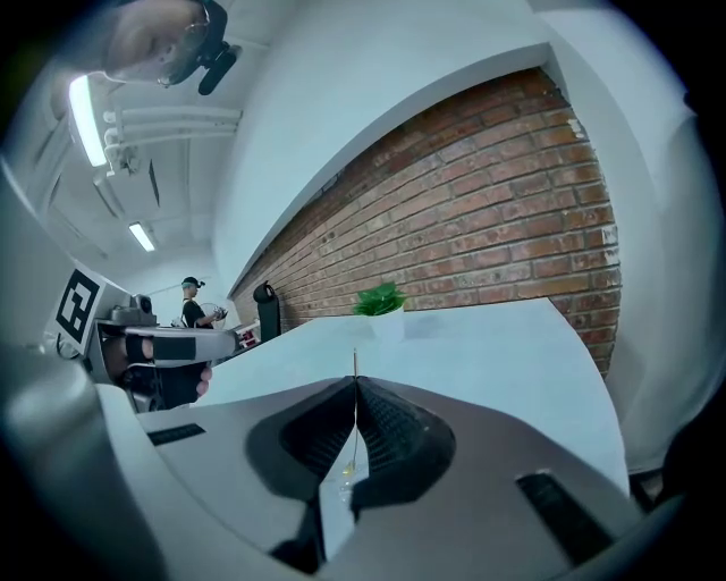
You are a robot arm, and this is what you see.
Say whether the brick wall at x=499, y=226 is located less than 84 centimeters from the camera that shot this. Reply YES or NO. YES
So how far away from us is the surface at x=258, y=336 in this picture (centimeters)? The camera is 198.9 centimeters from the surface at x=258, y=336.
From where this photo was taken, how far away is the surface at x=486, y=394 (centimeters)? Around 20.1 centimeters.
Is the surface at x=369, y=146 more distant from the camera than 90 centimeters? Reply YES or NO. NO
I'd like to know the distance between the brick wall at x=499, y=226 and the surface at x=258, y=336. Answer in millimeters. 2470 millimeters or so.
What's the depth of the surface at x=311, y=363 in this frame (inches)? The depth is 19.6 inches.
